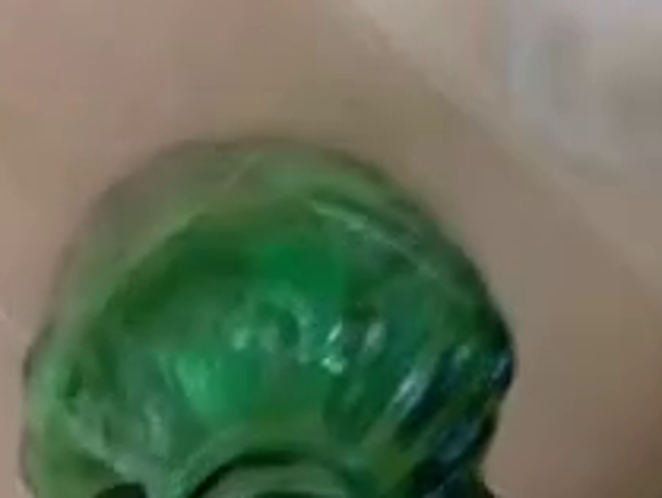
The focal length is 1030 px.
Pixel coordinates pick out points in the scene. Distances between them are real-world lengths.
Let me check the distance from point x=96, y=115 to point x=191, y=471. Approximately 0.075 m.
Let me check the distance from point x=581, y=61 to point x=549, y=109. Approximately 0.008 m.
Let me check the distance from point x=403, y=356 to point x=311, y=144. Approximately 0.060 m.
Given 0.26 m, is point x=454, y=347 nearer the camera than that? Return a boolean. True
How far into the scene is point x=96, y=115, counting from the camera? Approximately 0.159 m.
